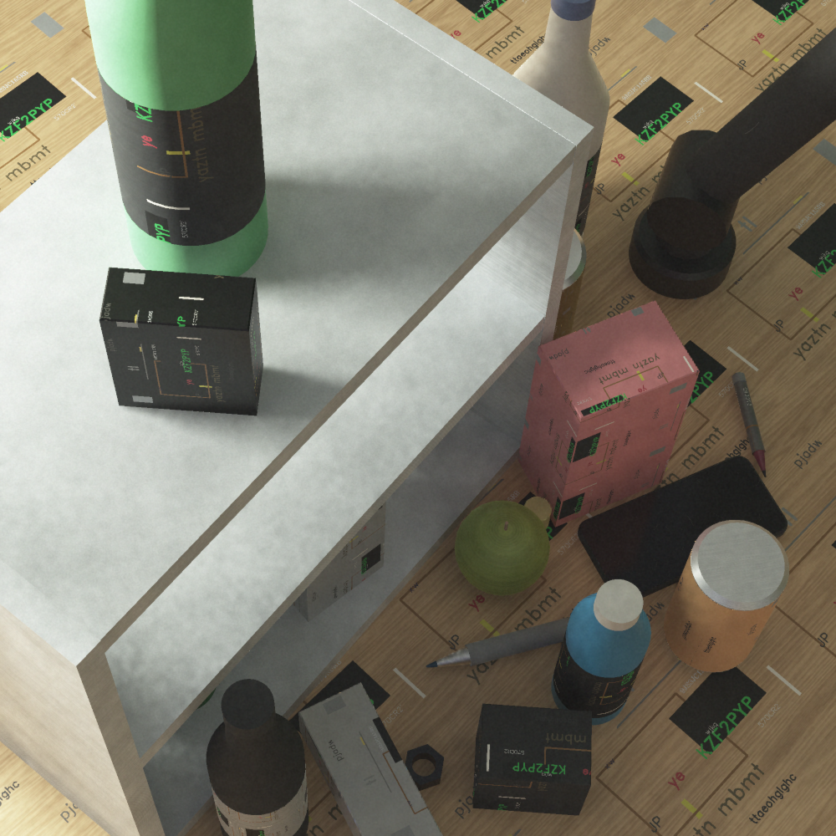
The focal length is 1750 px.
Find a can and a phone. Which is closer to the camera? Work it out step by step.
Can: at (726, 595), depth: about 115.1 cm
Phone: at (674, 522), depth: about 130.3 cm
Depths: 115.1 < 130.3
Closer: can
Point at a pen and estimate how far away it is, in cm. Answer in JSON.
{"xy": [750, 420], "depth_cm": 134.5}
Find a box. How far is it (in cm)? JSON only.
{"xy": [605, 411], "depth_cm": 116.8}
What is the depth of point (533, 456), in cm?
129.0
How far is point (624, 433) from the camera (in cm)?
121.3
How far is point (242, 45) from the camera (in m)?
0.806
